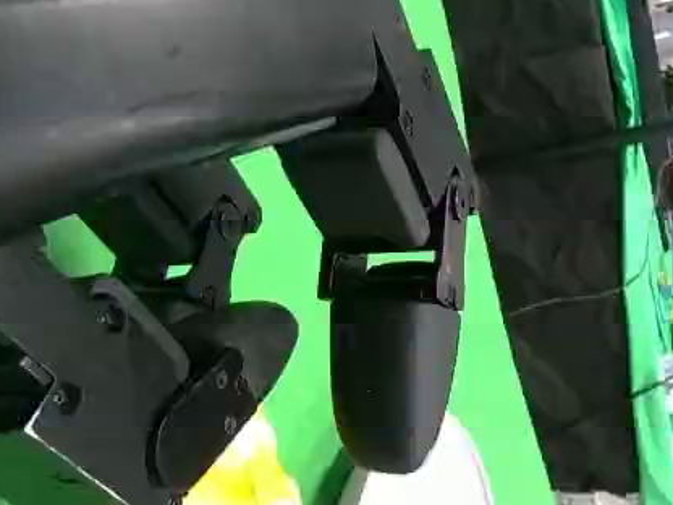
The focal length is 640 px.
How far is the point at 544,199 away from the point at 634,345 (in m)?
0.270

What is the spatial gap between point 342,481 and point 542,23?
2.545 ft

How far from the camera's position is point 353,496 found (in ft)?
0.886

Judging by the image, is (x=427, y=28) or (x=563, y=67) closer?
(x=427, y=28)

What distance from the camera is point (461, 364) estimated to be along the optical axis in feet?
1.496

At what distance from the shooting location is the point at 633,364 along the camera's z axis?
958 millimetres

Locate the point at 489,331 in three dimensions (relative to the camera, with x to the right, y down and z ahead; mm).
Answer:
(128, 66, 524)

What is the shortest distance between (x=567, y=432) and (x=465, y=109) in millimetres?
568

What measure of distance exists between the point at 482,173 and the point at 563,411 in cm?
42.5

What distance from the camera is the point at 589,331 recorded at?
0.973 metres

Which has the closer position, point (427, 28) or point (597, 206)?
point (427, 28)

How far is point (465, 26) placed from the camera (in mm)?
934

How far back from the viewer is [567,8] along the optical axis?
85.8 cm

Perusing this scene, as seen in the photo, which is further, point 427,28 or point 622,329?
point 622,329

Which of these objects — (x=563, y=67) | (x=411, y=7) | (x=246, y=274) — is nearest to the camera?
(x=246, y=274)

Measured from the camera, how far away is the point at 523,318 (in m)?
1.019

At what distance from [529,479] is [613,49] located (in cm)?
61.9

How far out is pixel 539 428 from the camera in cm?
107.0

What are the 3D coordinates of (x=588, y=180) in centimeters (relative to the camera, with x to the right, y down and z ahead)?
(36.5, -10.5, 90.4)

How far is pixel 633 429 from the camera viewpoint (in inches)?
38.96

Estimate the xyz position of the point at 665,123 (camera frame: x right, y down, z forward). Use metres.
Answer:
(0.430, -0.170, 0.806)

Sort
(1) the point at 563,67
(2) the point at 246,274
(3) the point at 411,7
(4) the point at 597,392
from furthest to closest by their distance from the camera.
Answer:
(4) the point at 597,392 → (1) the point at 563,67 → (3) the point at 411,7 → (2) the point at 246,274
